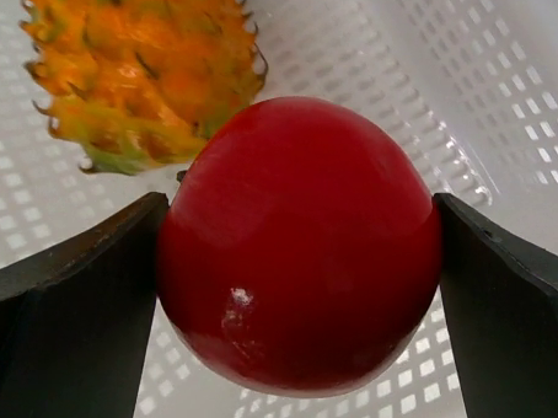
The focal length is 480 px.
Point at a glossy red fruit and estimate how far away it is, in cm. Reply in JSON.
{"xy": [289, 269], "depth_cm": 10.4}
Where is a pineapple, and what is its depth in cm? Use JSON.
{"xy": [135, 60], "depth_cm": 18.6}
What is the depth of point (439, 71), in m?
0.250
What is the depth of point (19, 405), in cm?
7.0
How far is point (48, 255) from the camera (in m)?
0.093
